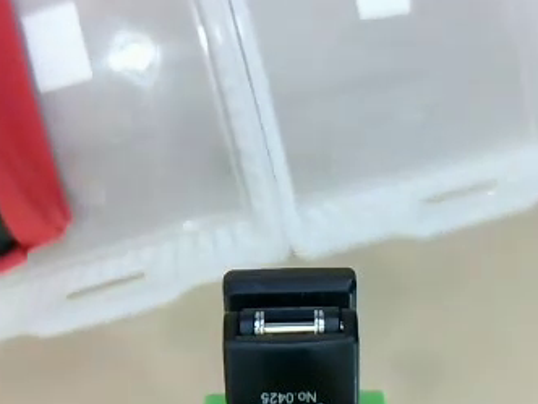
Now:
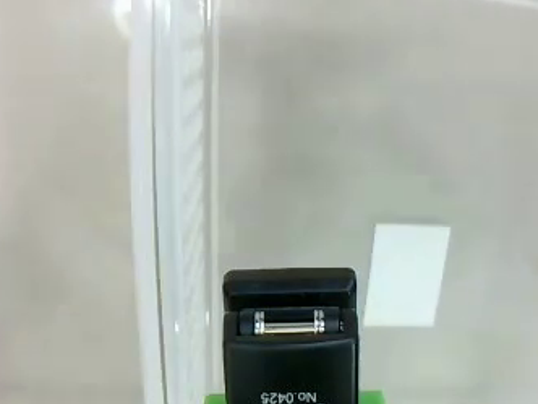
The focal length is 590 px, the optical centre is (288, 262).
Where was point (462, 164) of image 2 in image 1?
out of view
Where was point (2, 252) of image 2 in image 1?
[94, 29]
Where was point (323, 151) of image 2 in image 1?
out of view
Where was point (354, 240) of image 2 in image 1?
out of view
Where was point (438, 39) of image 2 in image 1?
out of view
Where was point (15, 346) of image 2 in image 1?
[111, 102]
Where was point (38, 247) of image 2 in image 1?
[120, 17]
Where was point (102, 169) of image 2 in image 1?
out of view
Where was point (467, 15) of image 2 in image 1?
out of view
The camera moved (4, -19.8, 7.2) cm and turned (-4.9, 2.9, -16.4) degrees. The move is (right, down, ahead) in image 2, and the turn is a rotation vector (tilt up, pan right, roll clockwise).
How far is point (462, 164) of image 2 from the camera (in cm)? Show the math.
In image 1: out of view, so can't triangulate
Depth ≈ 24.8 cm
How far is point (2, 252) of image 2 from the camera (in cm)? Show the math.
In image 1: (94, 29)
Lens distortion: too large to triangulate
Depth ≈ 24.1 cm
